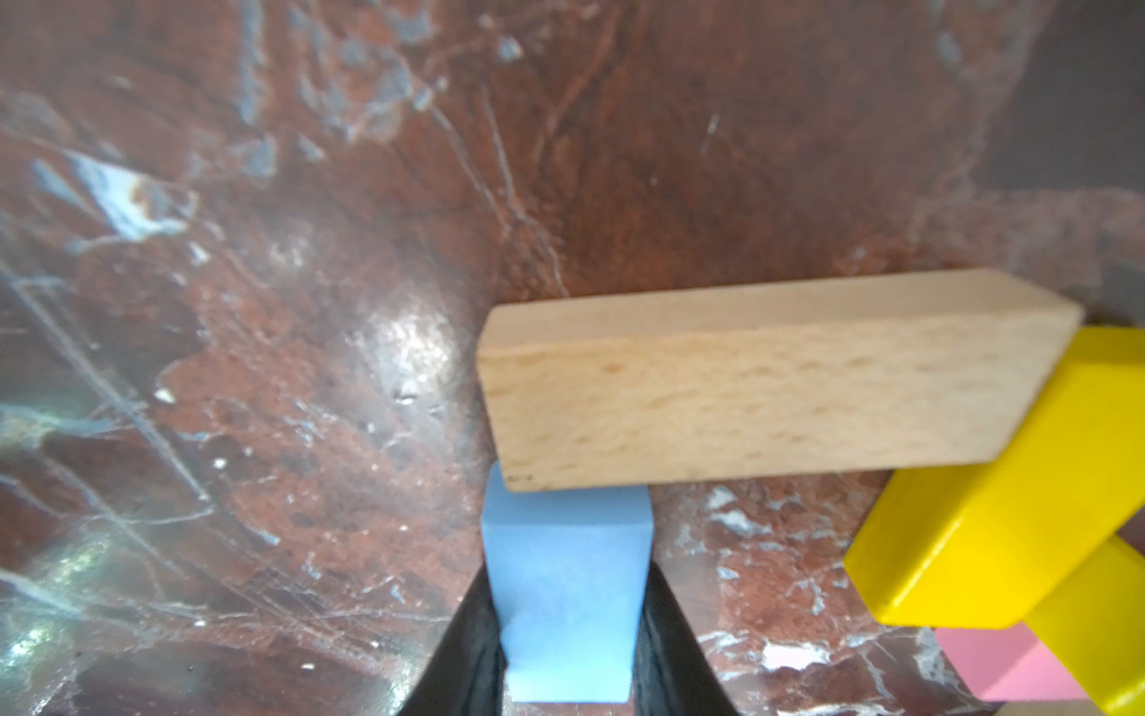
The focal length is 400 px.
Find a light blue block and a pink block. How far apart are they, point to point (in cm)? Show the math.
Light blue block: pixel (570, 540), depth ≈ 6.8 cm
Pink block: pixel (1008, 667), depth ≈ 9.1 cm
Offset across the image ≈ 10.6 cm
Depth offset = 9.1 − 6.8 = 2.3 cm
Total distance = √(offset across the image² + depth offset²) = √(10.6² + 2.3²) = 10.8 cm
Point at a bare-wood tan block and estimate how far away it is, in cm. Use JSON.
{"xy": [872, 371], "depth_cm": 5.3}
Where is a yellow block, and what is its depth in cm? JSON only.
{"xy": [972, 538], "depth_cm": 6.9}
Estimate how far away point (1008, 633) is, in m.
0.090
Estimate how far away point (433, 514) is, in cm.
8.7
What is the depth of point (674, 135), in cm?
5.2
